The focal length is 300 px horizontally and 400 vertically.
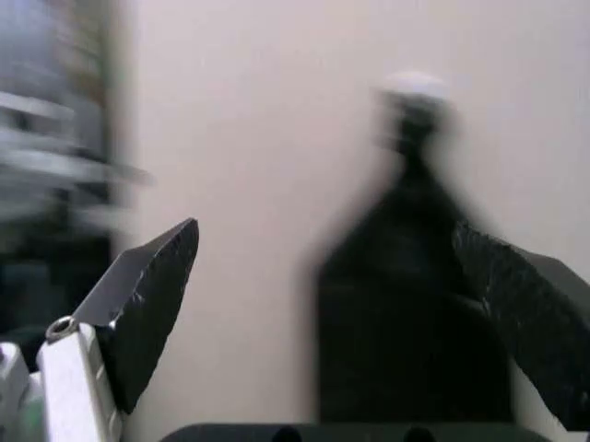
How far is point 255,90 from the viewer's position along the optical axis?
511 mm

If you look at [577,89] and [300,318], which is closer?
[577,89]

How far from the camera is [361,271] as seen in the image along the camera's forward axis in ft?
1.348

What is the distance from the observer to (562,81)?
1.088ft

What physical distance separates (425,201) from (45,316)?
2.377ft

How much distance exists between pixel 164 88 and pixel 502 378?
652mm

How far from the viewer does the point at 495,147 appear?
0.362 m

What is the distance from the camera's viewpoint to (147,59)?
0.615 m

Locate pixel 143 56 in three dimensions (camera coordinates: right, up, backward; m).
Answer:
(-0.309, 0.263, -0.620)

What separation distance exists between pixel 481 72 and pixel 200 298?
0.529 metres

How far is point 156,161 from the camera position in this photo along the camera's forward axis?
0.619 meters

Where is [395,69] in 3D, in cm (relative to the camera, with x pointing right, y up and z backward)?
(14.4, 16.1, -41.2)

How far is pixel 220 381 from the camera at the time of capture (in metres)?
0.568

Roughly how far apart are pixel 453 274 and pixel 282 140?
0.955ft

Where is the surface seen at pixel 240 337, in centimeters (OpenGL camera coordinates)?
(-9.3, -15.5, -54.5)

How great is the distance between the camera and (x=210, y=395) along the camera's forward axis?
58.0 centimetres

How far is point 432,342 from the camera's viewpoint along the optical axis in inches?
14.81

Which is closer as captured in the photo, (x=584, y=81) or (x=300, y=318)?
(x=584, y=81)

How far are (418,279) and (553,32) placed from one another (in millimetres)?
259

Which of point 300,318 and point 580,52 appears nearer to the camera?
point 580,52

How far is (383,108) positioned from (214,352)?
44.1 cm
